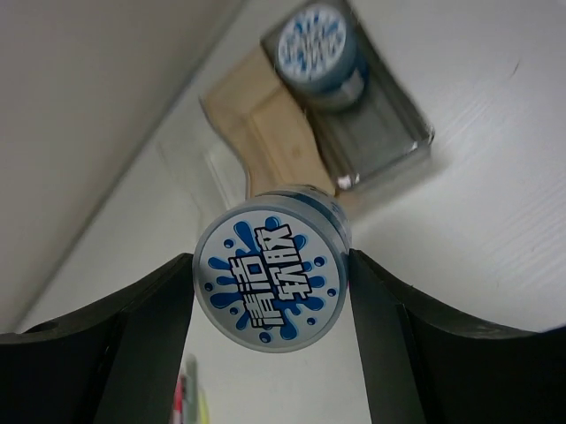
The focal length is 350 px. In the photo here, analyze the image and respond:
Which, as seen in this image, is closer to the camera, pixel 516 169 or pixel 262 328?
pixel 262 328

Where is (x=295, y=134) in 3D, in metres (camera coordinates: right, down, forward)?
(0.011, -0.082, 0.359)

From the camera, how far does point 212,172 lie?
41.9 centimetres

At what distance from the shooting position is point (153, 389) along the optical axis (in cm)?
9.7

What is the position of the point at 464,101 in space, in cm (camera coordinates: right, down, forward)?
(15.1, -9.5, 29.1)

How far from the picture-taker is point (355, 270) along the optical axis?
13.2 cm

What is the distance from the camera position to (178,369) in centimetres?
12.0

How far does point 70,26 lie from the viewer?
0.33 meters

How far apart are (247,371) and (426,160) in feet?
0.96

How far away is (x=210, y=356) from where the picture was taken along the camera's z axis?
417mm

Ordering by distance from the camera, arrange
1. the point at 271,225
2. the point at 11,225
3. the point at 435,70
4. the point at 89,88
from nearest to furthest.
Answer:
the point at 271,225, the point at 435,70, the point at 89,88, the point at 11,225

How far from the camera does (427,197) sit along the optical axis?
0.998 ft

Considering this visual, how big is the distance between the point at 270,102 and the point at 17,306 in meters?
0.60

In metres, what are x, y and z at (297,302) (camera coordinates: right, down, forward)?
(0.005, 0.034, 0.137)

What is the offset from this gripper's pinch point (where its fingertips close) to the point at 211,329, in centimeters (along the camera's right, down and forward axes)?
(-8.2, 11.8, 26.7)

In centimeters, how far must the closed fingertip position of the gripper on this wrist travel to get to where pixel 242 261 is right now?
1.6

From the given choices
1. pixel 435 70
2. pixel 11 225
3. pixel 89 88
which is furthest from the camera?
pixel 11 225

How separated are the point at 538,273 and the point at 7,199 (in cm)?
57.6

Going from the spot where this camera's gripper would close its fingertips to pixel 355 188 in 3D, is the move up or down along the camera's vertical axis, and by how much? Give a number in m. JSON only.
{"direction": "up", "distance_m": 0.040}

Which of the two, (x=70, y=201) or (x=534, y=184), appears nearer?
(x=534, y=184)

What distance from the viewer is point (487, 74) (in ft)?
0.93

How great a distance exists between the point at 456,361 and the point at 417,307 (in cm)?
3.1

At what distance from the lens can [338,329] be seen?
1.119 feet

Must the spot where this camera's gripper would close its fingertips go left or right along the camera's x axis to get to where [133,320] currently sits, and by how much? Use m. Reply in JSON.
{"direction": "left", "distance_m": 0.032}

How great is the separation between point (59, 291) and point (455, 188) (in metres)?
0.61

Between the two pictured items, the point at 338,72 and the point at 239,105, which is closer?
the point at 338,72

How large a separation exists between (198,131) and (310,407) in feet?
1.10
